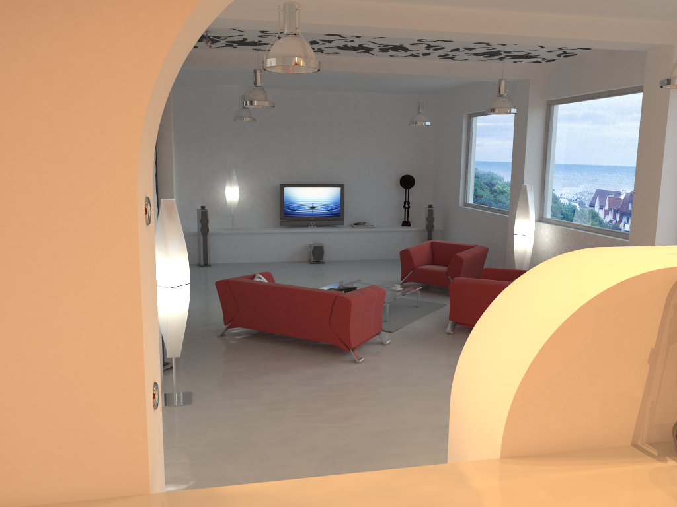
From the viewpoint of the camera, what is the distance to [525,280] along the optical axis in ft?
8.73

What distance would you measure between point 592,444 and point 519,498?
1.76 feet

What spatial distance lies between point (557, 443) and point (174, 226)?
11.7 feet

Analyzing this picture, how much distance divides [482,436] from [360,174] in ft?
34.7

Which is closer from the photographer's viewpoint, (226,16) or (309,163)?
(226,16)

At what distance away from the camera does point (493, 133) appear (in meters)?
10.5

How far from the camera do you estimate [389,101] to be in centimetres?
1257

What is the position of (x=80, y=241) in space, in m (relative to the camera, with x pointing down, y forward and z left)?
(-0.04, 1.83, 0.81)

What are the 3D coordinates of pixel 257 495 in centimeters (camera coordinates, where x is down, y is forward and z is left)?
(83, 201, 28)

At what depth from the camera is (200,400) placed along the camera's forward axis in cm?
520

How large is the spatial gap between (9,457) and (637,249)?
266 cm

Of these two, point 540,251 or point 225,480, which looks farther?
point 540,251

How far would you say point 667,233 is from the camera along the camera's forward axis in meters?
6.23

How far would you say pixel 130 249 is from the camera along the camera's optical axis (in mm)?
1866

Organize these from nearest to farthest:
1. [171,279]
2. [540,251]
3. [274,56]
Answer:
1. [274,56]
2. [171,279]
3. [540,251]

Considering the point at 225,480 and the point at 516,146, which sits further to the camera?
the point at 516,146

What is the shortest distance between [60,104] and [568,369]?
201 centimetres

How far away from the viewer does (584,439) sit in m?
2.34

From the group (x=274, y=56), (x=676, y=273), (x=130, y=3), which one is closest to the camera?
(x=130, y=3)

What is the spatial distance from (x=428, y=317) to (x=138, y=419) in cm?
629

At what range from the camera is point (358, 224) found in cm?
1254

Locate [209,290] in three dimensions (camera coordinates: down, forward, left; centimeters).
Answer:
(60, 940, 207)

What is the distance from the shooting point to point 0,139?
174cm
